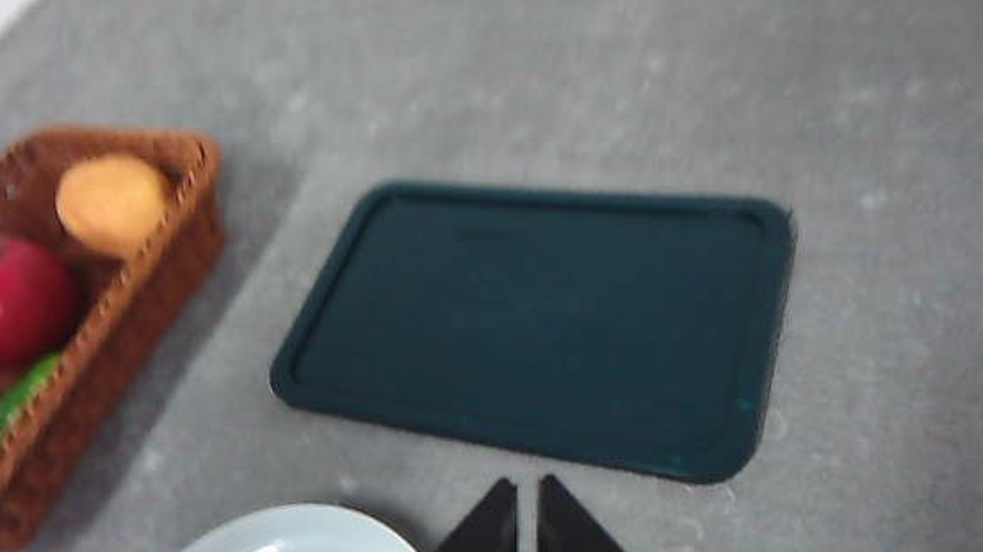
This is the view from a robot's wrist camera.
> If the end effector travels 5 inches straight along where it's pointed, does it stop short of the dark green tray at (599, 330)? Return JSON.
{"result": true}
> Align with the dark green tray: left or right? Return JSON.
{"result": "right"}
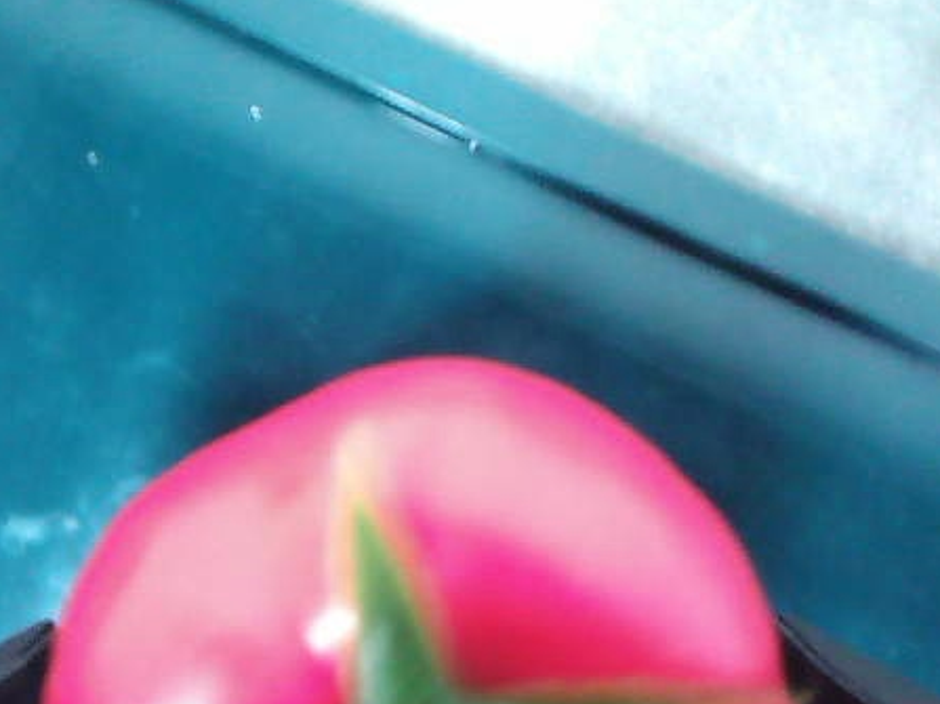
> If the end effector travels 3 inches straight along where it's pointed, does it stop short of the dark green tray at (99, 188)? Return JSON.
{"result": false}
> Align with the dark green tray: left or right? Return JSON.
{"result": "left"}
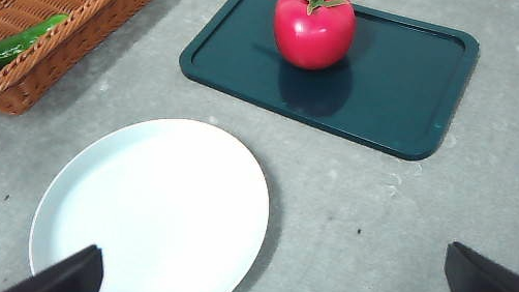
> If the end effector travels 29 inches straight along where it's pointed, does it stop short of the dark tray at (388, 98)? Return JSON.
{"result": false}
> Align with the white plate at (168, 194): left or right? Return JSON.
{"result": "left"}
